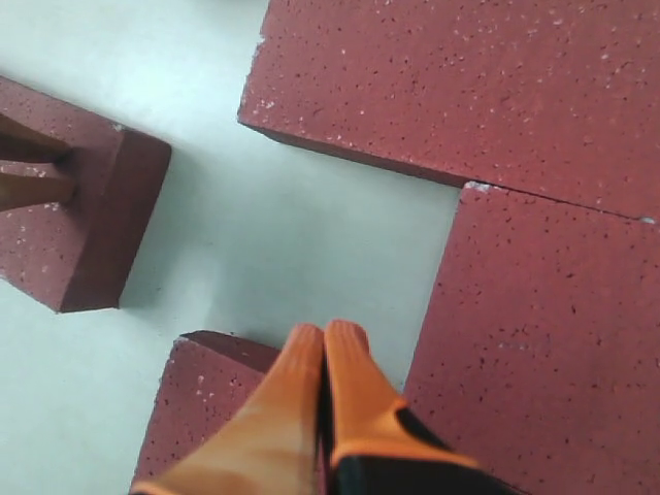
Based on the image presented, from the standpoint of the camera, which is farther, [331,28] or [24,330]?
[24,330]

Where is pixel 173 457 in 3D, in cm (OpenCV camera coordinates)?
(-8.0, 11.9, 26.4)

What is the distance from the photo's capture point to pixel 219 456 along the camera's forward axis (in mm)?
66

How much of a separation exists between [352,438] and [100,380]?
1.073 feet

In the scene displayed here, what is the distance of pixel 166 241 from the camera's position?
0.339 metres

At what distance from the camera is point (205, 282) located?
0.325 m

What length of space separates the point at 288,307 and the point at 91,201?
0.432 ft

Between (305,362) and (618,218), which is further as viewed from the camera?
(618,218)

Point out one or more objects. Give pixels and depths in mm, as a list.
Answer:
- bricks [536,93]: 220 mm

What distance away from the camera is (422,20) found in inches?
9.54

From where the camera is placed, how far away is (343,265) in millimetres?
293

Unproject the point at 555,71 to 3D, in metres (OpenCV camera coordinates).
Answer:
(0.097, -0.066, 0.218)

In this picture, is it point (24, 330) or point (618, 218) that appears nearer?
point (618, 218)

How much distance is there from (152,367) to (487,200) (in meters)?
0.239

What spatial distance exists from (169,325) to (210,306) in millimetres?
33

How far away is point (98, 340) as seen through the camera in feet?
1.155

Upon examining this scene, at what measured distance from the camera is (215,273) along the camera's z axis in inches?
12.74

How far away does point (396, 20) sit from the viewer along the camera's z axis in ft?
0.810
